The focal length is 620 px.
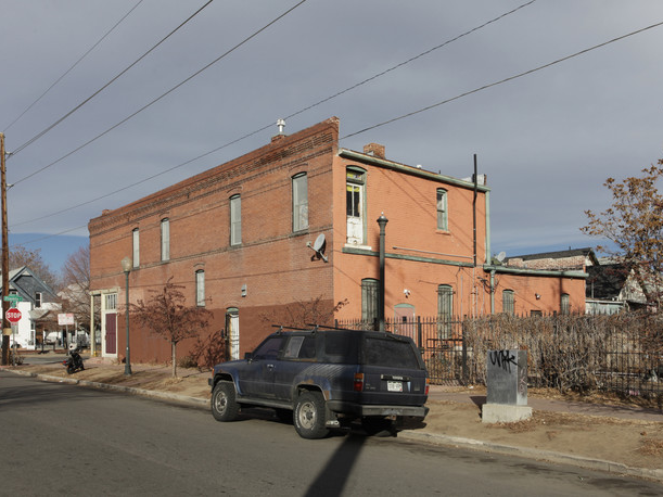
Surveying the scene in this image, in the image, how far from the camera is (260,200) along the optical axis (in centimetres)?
2374

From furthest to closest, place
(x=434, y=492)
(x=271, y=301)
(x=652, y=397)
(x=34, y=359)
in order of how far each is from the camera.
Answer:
(x=34, y=359)
(x=271, y=301)
(x=652, y=397)
(x=434, y=492)

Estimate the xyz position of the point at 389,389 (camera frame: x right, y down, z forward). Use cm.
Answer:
(99, 243, 1072)

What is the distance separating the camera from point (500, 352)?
11.6m

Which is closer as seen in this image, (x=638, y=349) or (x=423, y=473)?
(x=423, y=473)

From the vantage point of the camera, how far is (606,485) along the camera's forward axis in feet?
25.4

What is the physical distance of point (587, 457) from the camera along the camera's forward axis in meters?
8.94

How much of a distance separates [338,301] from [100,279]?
21.8m

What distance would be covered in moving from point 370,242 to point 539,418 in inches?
427

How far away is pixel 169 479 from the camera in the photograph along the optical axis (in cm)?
756

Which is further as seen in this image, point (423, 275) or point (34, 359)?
point (34, 359)

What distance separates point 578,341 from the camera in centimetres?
1415

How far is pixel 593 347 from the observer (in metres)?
13.8

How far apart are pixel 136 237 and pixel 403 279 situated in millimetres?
17063

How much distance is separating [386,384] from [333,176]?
10.8 m

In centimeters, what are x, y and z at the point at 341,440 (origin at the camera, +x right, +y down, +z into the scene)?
(17, 338, 1097)

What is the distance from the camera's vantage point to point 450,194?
25.0 m

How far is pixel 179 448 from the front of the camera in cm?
957

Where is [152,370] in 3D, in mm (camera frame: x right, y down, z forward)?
(-7479, 5098, 25966)

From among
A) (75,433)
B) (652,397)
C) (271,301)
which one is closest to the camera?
(75,433)

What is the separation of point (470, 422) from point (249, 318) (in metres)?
13.4

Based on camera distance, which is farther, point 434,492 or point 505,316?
point 505,316

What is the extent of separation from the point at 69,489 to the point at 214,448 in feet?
9.45
